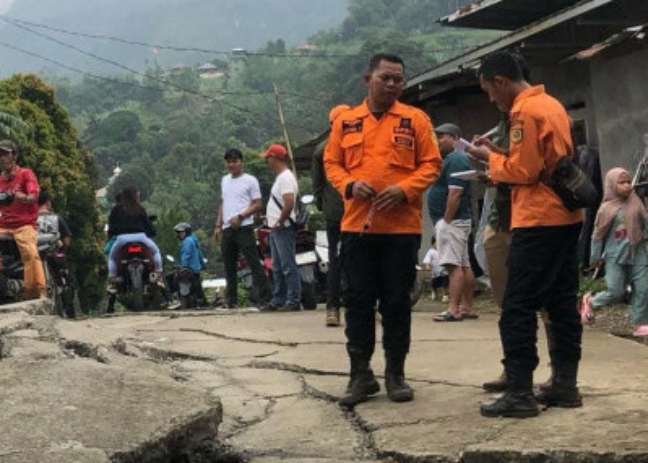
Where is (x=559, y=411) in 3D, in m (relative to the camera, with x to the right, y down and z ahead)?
(0.95, 0.73, 4.21)

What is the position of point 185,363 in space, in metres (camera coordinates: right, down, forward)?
(-0.83, 0.79, 6.12)

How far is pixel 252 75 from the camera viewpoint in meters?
78.3

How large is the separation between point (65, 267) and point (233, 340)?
12.0ft

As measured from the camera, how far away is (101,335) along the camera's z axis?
21.0ft

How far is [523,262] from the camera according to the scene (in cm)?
423

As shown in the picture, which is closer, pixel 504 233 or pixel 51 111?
pixel 504 233

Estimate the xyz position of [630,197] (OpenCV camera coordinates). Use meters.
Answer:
(1.99, -0.23, 6.74)

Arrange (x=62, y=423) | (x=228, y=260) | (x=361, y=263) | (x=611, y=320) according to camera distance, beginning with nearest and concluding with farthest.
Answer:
(x=62, y=423)
(x=361, y=263)
(x=611, y=320)
(x=228, y=260)

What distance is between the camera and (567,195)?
4.16m

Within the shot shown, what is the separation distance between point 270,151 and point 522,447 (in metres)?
5.80

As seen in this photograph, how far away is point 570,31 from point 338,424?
9.68 metres

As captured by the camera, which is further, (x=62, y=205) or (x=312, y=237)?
(x=62, y=205)

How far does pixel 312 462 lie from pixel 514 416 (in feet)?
2.87

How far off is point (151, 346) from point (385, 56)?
2785 millimetres

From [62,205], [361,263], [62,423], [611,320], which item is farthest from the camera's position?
[62,205]

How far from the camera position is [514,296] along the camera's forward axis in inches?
167

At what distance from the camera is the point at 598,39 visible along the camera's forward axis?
13.3 meters

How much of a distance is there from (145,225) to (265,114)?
180ft

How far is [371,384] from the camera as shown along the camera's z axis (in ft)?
15.6

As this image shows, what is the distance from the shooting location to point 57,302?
33.3 ft

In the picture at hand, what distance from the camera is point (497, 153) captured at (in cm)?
436

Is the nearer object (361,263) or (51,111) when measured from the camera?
(361,263)
